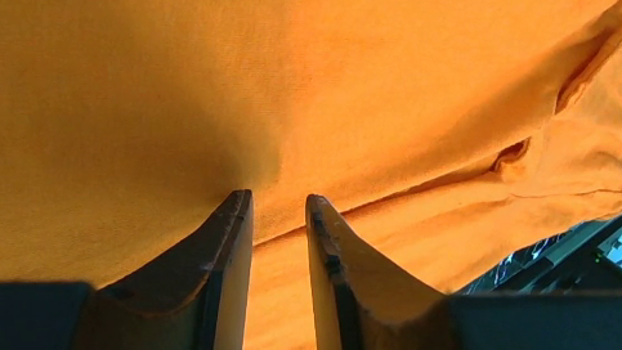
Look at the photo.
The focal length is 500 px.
Question: Work out how far the gripper fingertips are from the orange cloth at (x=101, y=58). Give it in metres.
Answer: 0.069 m from the fingertips.

